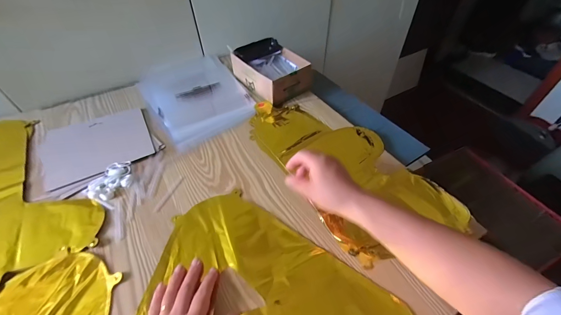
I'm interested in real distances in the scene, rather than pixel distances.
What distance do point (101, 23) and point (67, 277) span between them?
1.804 ft

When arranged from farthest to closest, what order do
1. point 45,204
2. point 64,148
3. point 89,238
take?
1. point 64,148
2. point 45,204
3. point 89,238

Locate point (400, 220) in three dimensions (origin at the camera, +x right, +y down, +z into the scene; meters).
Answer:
(0.148, 0.078, 0.324)

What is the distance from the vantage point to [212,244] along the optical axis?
0.409m

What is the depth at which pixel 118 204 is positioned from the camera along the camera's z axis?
458 millimetres

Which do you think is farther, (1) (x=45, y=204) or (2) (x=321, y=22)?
(2) (x=321, y=22)

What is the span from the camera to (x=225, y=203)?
45.2 centimetres

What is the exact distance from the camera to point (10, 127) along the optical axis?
1.970 ft

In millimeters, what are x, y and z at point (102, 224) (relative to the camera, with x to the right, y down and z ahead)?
(-293, 111, 431)

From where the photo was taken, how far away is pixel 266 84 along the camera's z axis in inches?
23.71

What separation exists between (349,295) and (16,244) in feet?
1.672

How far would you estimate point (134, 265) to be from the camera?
0.389 m

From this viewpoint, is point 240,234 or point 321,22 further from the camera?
point 321,22

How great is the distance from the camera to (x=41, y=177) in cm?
50.3

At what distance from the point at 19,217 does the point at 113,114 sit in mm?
271

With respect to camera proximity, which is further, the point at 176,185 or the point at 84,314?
the point at 176,185

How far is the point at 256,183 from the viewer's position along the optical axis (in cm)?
48.5

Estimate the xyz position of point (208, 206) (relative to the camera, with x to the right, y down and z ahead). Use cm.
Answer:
(-12.4, 8.5, 45.2)

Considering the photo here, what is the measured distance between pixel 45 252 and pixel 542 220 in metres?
1.098

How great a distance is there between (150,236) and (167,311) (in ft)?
0.433

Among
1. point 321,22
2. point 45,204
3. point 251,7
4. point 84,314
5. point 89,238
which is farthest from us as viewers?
point 321,22

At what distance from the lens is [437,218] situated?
1.379 ft

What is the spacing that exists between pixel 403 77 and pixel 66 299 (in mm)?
2258
